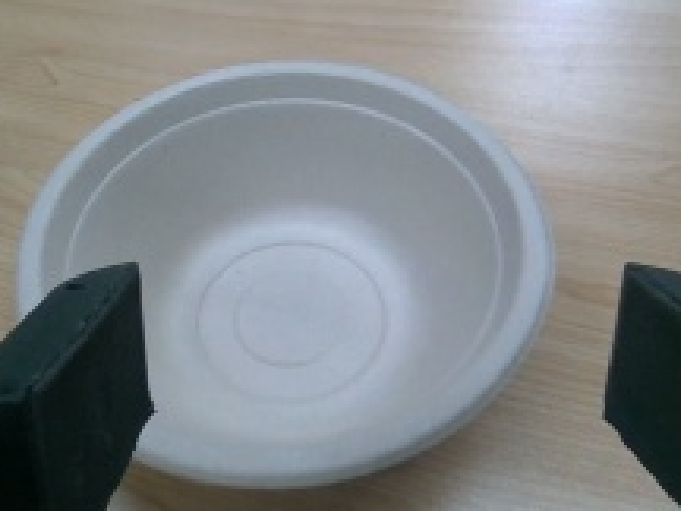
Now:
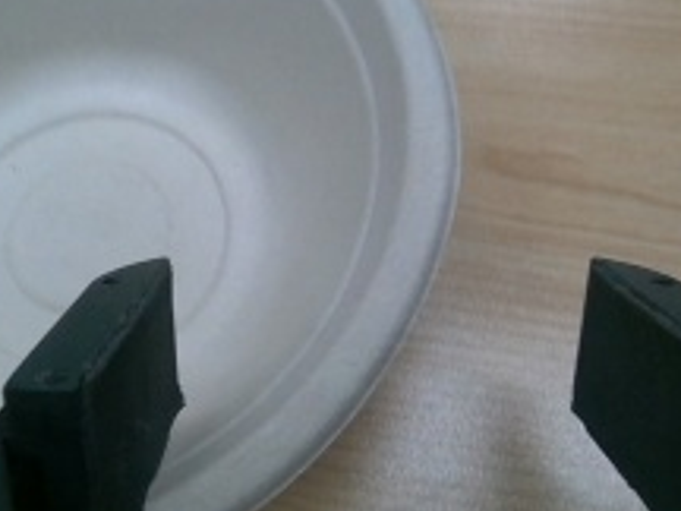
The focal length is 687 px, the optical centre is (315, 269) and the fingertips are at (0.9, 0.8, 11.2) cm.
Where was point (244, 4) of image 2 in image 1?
[405, 174]
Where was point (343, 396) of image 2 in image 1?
[465, 404]
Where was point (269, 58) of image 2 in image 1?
[419, 209]
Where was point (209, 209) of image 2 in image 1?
[372, 307]
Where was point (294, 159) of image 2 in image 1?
[434, 275]
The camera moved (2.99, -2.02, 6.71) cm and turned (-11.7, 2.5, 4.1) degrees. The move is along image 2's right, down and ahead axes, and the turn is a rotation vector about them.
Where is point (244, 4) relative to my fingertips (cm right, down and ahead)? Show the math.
Same point in image 1: (405, 174)
Lens distortion: small
Without the rotation = (405, 174) rotated by (11.7, -2.5, -4.1) degrees = (366, 20)
Parallax in x = 366 - 244 = 122 px
Pixels from centre = 366 - 315 = 51 px
Depth = (focal length * move right - pixels from centre * move ahead) / parallax = (687 * 2.99 - 51 * 6.71) / 122 = (2054.13 - 342.21) / 122 = 1711.92 / 122 = 14.0 cm
Right of the camera = (x - centre x) * depth / focal length = (244 - 315) * 14.0 / 687 = -1.4 cm
Down from the camera = (y - centre y) * depth / focal length = (4 - 269) * 14.0 / 687 = -5.4 cm
Offset = (right, down, depth) - fingertips = (-1.4, -5.4, 14.0) - (0.9, 0.8, 11.2) = (-2.3, -6.2, 2.8) cm
Is that point where the fingertips would close? no
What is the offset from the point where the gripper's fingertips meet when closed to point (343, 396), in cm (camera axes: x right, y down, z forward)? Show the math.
Same point in image 1: (465, 404)
Lens distortion: small
Without the rotation = (465, 404) rotated by (11.7, -2.5, -4.1) degrees = (436, 252)
Parallax in y = 252 - 396 = -144 px
Pixels from centre = 252 - 269 = -17 px
Depth = (focal length * move down - pixels from centre * move ahead) / parallax = (687 * (-2.02) - (-17) * 6.71) / (-144) = (-1387.74 - (-114.07)) / (-144) = -1273.67 / (-144) = 8.8 cm
Right of the camera = (x - centre x) * depth / focal length = (343 - 315) * 8.8 / 687 = 0.4 cm
Down from the camera = (y - centre y) * depth / focal length = (396 - 269) * 8.8 / 687 = 1.6 cm
Offset = (right, down, depth) - fingertips = (0.4, 1.6, 8.8) - (0.9, 0.8, 11.2) = (-0.5, 0.8, -2.4) cm
Is that point where the fingertips would close? yes
